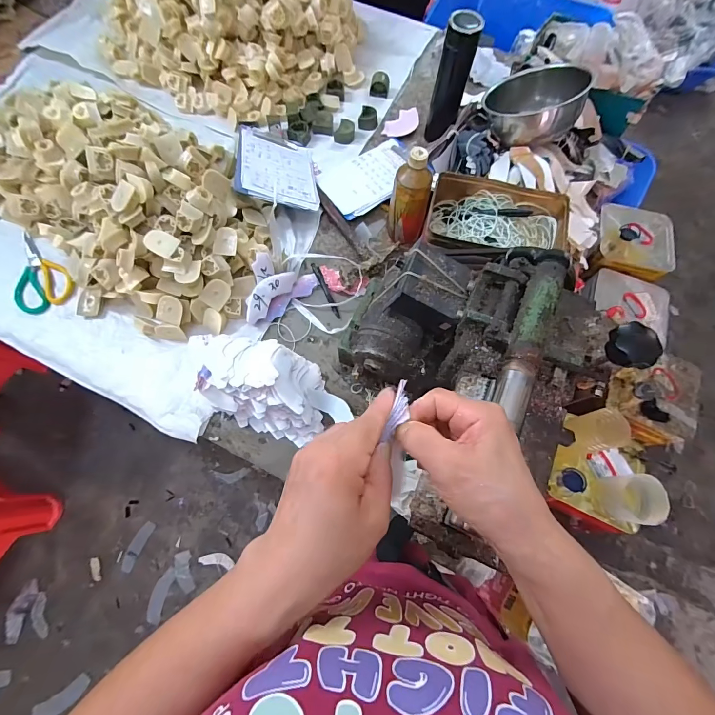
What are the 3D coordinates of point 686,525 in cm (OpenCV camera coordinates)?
(111.6, 56.9, 119.9)

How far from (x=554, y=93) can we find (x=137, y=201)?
0.795 m

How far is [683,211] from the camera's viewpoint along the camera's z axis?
1710mm

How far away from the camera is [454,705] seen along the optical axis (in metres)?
0.165

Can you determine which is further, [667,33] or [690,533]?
[667,33]

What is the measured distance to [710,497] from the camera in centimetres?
131.1

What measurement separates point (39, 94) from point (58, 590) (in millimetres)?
1338

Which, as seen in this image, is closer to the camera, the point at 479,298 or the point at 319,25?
the point at 479,298

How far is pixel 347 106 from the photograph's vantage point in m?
0.845

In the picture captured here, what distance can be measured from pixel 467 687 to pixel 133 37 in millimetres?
1315

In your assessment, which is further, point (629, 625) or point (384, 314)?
point (384, 314)

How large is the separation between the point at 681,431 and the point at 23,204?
1.620 meters

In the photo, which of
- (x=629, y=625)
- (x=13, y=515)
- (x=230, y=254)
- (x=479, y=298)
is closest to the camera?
(x=629, y=625)

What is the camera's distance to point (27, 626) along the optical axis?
3.501ft

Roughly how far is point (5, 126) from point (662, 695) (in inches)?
46.69

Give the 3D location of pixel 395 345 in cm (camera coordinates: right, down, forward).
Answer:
(5.2, -1.7, 48.1)

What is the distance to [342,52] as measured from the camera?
2.755 ft

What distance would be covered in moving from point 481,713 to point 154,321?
69.8 cm

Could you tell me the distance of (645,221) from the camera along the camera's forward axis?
120.8 centimetres

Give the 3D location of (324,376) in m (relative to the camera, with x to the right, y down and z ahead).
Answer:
(-0.060, 0.033, 0.631)

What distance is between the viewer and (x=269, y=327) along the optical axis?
0.658 metres

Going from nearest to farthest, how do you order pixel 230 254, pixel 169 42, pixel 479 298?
pixel 479 298 → pixel 230 254 → pixel 169 42

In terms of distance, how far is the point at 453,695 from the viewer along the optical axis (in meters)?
0.170
